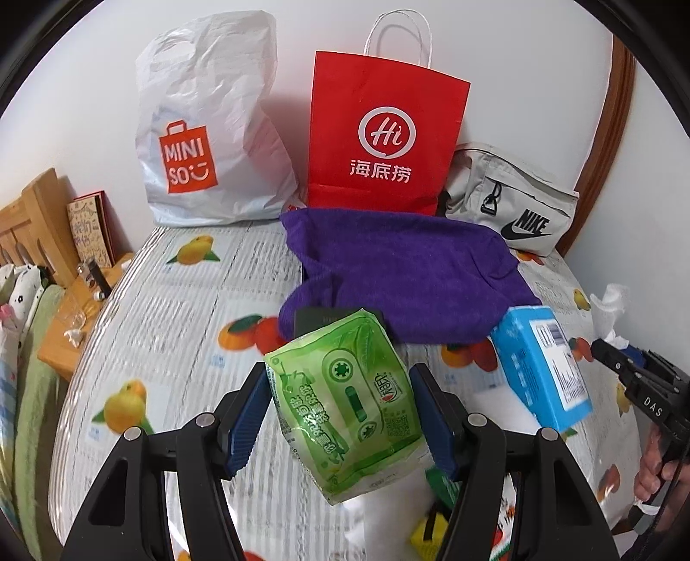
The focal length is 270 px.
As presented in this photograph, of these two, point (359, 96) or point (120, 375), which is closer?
point (120, 375)

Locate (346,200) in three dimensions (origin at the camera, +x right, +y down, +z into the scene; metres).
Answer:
(0.010, -0.165, 0.421)

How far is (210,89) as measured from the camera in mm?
208

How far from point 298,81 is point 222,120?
0.698 feet

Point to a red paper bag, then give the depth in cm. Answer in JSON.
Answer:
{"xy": [384, 130], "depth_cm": 32.4}

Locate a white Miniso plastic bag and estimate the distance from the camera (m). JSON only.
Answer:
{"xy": [207, 130], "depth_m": 0.240}

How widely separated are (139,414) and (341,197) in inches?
16.34

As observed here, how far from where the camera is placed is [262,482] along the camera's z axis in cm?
17.5

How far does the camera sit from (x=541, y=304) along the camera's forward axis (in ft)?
1.006

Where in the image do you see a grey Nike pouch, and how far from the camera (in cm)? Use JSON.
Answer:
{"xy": [513, 203], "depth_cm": 38.6}

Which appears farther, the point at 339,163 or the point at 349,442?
the point at 339,163

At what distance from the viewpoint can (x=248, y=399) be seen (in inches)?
3.34

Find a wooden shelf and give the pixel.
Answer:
(59, 347)

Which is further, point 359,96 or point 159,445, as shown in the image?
point 359,96

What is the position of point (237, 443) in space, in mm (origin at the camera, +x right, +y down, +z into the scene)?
(-32, 45, 69)

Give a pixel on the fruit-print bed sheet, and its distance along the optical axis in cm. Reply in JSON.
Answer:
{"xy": [173, 302], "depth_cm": 27.8}

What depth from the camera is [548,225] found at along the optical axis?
0.405 metres

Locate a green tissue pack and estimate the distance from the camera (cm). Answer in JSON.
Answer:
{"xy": [345, 401], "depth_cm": 9.7}

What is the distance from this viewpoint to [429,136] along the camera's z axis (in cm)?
32.6

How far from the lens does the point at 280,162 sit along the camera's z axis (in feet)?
1.152

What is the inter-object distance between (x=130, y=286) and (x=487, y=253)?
1.827 ft

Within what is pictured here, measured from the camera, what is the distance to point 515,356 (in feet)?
0.825

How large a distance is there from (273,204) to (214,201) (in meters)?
0.093
